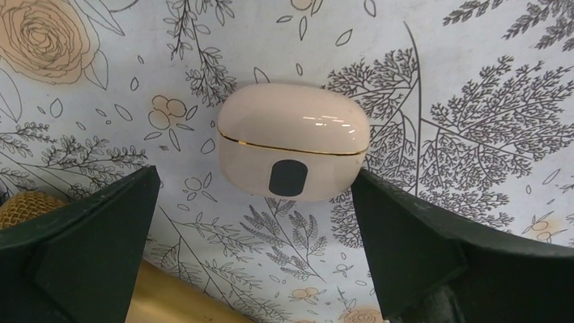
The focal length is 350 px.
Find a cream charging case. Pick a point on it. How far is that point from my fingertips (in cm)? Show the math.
Where the fingertips would meet: at (253, 176), depth ≈ 14.9 cm
Cream charging case: at (291, 128), depth ≈ 11.1 cm
Ahead = object depth - fingertip depth = 11.1 - 14.9 = -3.8 cm
Right of the fingertips ≈ 1.3 cm
Down from the fingertips ≈ -2.0 cm
Distance = √(ahead² + right² + down²) = √((-3.8)² + 1.3² + (-2.0)²) = 4.5 cm
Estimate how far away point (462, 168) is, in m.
0.15
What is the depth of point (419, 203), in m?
0.10
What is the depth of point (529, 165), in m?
0.14
